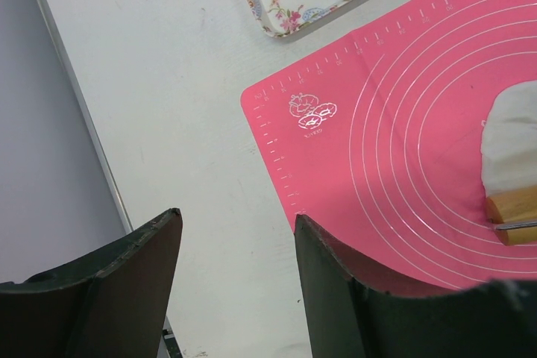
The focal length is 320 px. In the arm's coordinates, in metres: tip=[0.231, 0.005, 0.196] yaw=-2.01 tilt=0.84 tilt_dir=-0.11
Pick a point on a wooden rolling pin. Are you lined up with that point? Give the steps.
Wooden rolling pin: at (533, 203)
Where the gripper would land if it went straight down: (307, 181)
Offset right in the picture ≈ 0.177 m
Offset up in the picture ≈ -0.006 m
Picture right, in the arm's axes = (cos(yaw), sin(yaw)) = (cos(-2.01), sin(-2.01)) = (-0.425, -0.905)
Picture up, in the arm's axes = (-sin(yaw), cos(yaw)) = (0.905, -0.425)
Move = offset right · picture right + offset up · picture up = 0.177 · (-0.425, -0.905) + (-0.006) · (0.905, -0.425) = (-0.081, -0.158) m
New position = tip + move = (0.231, 0.005) + (-0.081, -0.158) = (0.150, -0.153) m
Length of the move = √((-0.081)² + (-0.158)²) = 0.178 m
Lined up (within 0.02 m)? 0.178 ≥ 0.02, so no
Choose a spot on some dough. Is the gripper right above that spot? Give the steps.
Dough: at (524, 127)
Where the gripper would land if it went straight down: (307, 181)
Offset right in the picture ≈ 0.177 m
Offset up in the picture ≈ 0.052 m
Picture right, in the arm's axes = (cos(yaw), sin(yaw)) = (cos(-2.01), sin(-2.01)) = (-0.425, -0.905)
Picture up, in the arm's axes = (-sin(yaw), cos(yaw)) = (0.905, -0.425)
Move = offset right · picture right + offset up · picture up = 0.177 · (-0.425, -0.905) + 0.052 · (0.905, -0.425) = (-0.028, -0.182) m
New position = tip + move = (0.231, 0.005) + (-0.028, -0.182) = (0.203, -0.177) m
Length of the move = √((-0.028)² + (-0.182)²) = 0.184 m
Lined up (within 0.02 m)? 0.184 ≥ 0.02, so no
